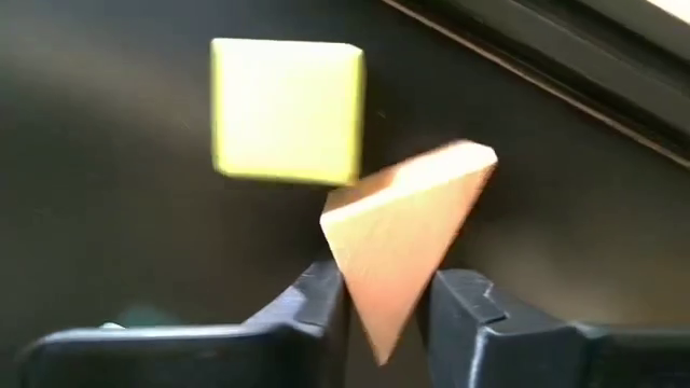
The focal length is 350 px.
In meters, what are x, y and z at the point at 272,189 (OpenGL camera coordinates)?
(-0.026, 0.002, -0.114)

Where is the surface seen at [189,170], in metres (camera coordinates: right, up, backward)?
(-0.054, 0.008, -0.115)

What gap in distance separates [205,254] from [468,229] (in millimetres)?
89

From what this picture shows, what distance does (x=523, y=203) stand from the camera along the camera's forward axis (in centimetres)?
11.0

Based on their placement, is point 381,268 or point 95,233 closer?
point 381,268

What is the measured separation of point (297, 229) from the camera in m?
0.116

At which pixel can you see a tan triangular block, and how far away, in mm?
(404, 231), 84 mm

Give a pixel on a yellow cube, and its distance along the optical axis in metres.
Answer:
(288, 108), 0.079 metres

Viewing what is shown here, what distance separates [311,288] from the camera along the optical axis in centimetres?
7.3

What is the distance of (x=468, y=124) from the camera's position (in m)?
0.106

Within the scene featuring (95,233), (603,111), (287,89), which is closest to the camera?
(287,89)

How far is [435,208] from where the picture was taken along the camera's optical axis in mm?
84

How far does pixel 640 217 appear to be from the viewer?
10.9 centimetres

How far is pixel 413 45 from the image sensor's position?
0.102 meters

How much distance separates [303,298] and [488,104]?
78 millimetres

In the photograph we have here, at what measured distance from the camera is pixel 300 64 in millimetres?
77

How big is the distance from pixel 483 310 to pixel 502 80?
2.74 inches

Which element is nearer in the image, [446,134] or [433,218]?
[433,218]

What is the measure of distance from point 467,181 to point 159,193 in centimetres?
9.8
